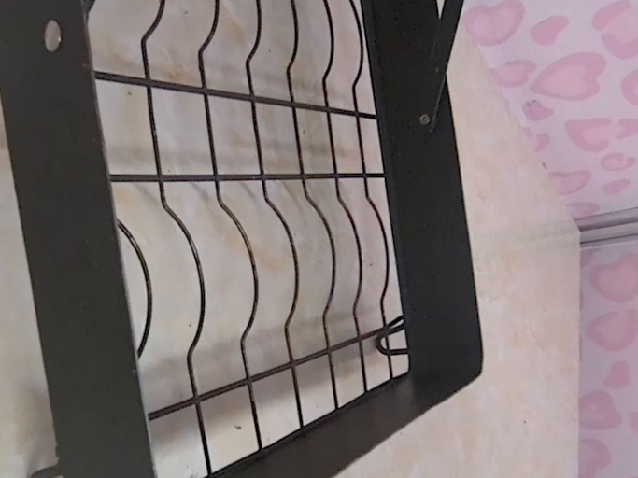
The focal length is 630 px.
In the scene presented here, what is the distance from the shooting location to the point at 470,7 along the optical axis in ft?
2.33

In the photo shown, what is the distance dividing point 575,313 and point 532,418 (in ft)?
0.81

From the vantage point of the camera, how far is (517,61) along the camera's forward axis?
76.4 centimetres

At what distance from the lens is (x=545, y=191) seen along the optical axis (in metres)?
0.84

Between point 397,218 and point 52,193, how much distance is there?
27.9 centimetres

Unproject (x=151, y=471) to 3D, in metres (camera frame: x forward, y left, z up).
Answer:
(0.171, 0.049, -0.064)

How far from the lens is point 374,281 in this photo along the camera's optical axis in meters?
0.44

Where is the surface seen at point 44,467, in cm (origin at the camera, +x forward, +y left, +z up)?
(21.7, 10.5, -8.1)

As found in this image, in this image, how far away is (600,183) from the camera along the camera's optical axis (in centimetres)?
93.1

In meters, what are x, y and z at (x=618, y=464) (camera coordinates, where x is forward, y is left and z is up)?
(0.857, -0.383, -0.282)

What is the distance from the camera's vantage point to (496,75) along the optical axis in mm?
782

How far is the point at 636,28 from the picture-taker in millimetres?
719

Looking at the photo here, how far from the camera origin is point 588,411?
0.91m

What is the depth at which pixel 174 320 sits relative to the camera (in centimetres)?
28.1
